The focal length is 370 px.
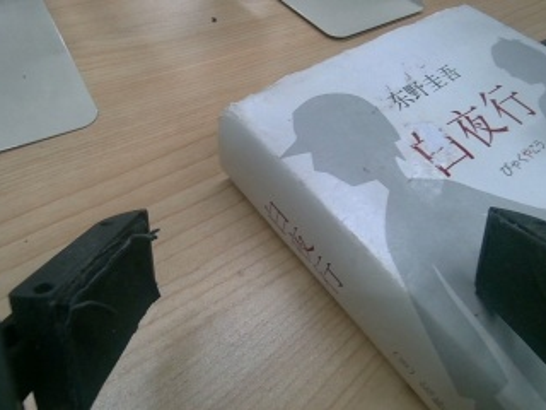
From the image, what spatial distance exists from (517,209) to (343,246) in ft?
0.16

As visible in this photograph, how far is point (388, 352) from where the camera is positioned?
0.12m

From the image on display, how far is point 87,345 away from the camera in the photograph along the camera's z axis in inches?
2.63

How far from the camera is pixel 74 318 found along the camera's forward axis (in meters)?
0.06

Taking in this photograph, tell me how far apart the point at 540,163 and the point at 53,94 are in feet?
0.70

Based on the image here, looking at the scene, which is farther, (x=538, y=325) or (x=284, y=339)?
(x=284, y=339)

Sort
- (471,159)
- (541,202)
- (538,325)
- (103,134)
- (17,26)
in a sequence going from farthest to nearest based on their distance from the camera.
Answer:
(17,26) > (103,134) > (471,159) > (541,202) > (538,325)

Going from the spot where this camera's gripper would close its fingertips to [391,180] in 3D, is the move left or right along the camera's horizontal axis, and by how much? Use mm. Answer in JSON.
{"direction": "right", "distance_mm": 28}

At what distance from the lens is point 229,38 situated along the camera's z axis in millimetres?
223

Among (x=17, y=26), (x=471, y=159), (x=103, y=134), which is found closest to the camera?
(x=471, y=159)

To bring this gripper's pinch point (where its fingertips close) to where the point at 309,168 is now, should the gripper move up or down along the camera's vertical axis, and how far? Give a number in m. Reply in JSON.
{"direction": "up", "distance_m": 0.019}

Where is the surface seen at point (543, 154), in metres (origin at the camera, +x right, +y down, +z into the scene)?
(0.096, -0.018, 0.130)

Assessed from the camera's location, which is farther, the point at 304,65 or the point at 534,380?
the point at 304,65

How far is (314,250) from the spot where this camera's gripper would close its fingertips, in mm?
13

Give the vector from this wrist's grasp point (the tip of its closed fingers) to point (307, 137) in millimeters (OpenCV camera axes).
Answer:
(2, -31, 13)

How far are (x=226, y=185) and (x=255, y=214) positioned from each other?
0.02 m

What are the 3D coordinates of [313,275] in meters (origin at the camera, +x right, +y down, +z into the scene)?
(0.015, 0.027, 0.143)

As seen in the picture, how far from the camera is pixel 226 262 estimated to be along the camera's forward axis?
143 millimetres

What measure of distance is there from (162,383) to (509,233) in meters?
0.11

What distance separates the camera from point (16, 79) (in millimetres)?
186

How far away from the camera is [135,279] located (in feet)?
0.27

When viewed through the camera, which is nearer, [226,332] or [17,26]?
[226,332]

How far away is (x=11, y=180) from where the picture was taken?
0.15 m

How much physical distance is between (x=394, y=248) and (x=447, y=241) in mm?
14

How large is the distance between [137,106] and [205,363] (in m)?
0.13

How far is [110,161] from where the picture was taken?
0.16 m

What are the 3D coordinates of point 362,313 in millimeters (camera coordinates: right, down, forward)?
(29, 35, 119)
